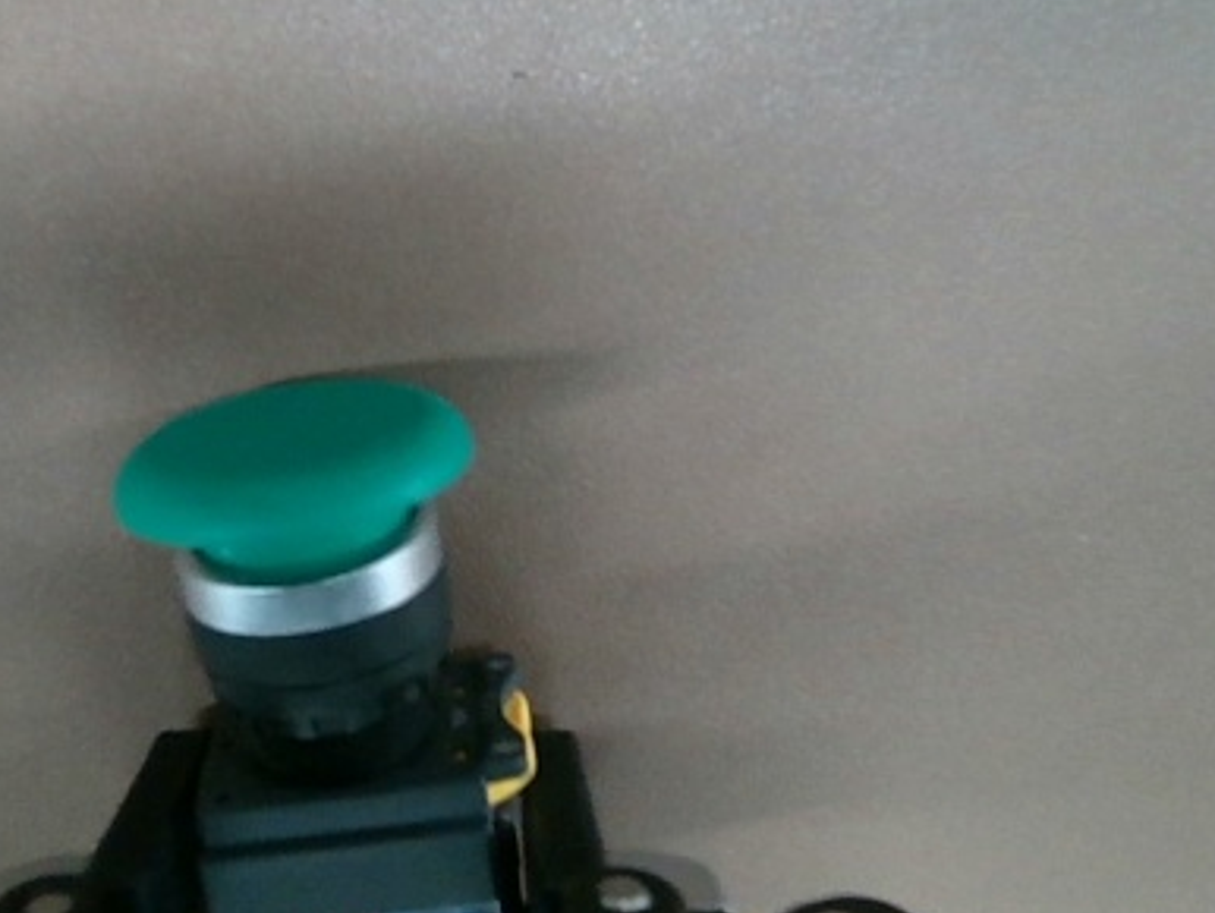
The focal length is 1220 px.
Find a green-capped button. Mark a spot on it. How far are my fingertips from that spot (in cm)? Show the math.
Where the fingertips would meet: pixel (364, 795), depth ≈ 16.4 cm
Green-capped button: pixel (288, 480), depth ≈ 12.7 cm
Ahead = object depth - fingertip depth = 12.7 - 16.4 = -3.7 cm
Right of the fingertips ≈ -0.6 cm
Down from the fingertips ≈ -4.6 cm
Distance = √(ahead² + right² + down²) = √((-3.7)² + (-0.6)² + (-4.6)²) = 5.9 cm
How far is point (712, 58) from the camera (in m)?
0.140
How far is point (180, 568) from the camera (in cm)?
13.3
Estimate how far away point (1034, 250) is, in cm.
14.5
